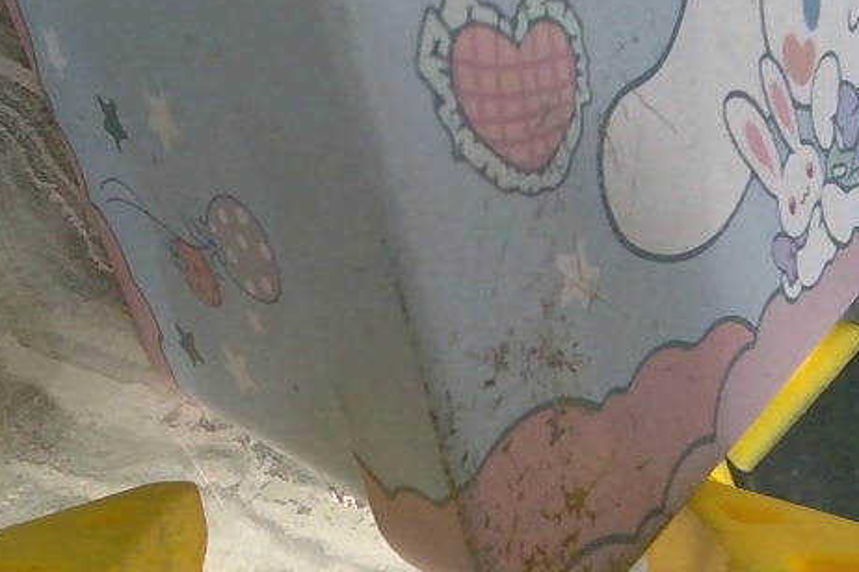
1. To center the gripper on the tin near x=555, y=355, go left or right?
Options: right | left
right
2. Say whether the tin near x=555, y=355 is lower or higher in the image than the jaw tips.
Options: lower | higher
higher
